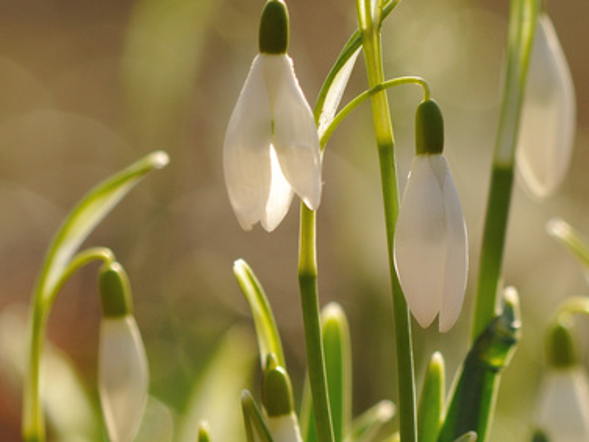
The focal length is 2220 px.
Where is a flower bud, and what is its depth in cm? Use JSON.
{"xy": [430, 228], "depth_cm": 24.8}
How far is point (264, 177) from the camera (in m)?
0.253
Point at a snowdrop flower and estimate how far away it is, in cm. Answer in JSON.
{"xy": [272, 135], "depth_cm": 25.0}
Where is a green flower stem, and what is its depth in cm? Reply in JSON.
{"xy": [389, 169], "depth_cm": 25.1}
